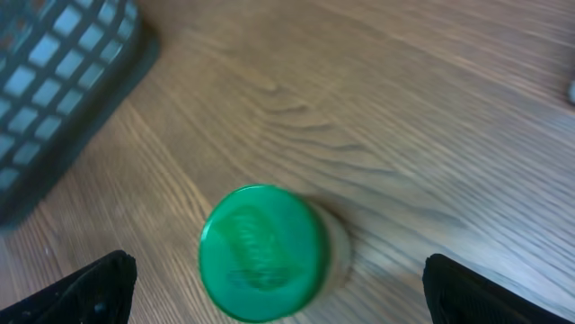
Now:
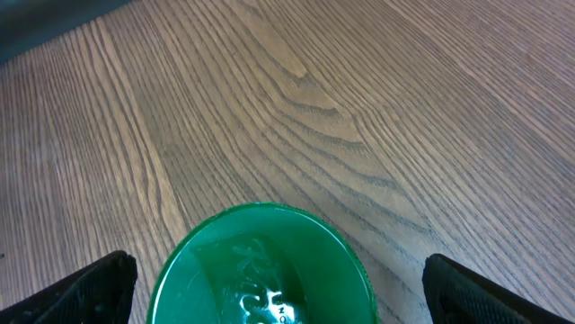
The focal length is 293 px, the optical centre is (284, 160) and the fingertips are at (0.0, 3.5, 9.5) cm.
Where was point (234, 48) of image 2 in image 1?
[221, 86]
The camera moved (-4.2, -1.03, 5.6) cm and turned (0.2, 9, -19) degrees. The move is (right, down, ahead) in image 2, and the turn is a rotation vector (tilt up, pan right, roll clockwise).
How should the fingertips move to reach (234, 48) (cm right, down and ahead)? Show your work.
Same point in image 1: (221, 86)
Lens distortion: small
Without the rotation = (221, 86) rotated by (-0.2, -9, 19) degrees = (201, 59)
Disparity in x = 201 − 234 = -33 px
Pixels from centre = 201 − 284 = -83 px
Depth = (focal length × move right − pixels from centre × move ahead) / disparity = (293 × (-4.2) − (-83) × 5.6) / (-33) = (-1230.6 − (-464.8)) / (-33) = -765.8 / (-33) = 23.2 cm
Right of the camera = (x − centre x) × depth / focal length = (234 − 284) × 23.2 / 293 = -4.0 cm
Down from the camera = (y − centre y) × depth / focal length = (48 − 160) × 23.2 / 293 = -8.9 cm
Offset = (right, down, depth) − fingertips = (-4.0, -8.9, 23.2) − (0.0, 3.5, 9.5) = (-4.0, -12.4, 13.7) cm
Between the fingers? no
